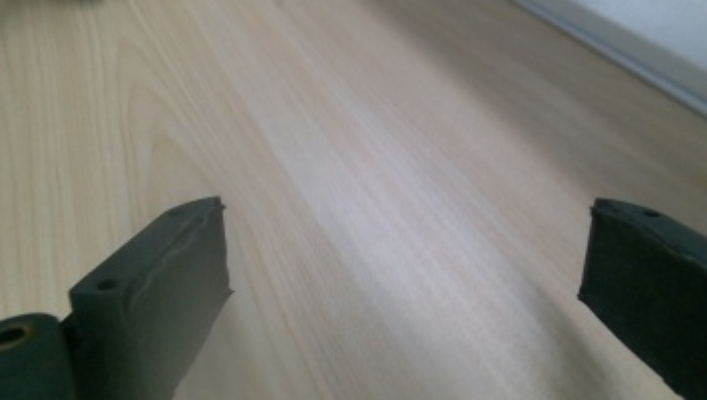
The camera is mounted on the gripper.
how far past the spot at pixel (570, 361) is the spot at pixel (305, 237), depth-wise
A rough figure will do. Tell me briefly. The spot at pixel (305, 237) is farther by 33 mm.
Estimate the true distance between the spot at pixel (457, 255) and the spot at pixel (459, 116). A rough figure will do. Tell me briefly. Best guess: 58 mm.
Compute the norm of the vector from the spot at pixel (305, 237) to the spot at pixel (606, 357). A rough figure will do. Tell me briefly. The distance is about 89 mm.
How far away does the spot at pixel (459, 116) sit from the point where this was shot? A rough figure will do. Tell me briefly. Looks like 159 mm.
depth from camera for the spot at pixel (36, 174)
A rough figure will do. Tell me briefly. Approximately 175 mm.
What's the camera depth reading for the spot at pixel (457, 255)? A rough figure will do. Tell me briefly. The spot at pixel (457, 255) sits about 127 mm away.
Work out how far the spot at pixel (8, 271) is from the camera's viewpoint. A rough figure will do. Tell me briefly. Looks like 149 mm.
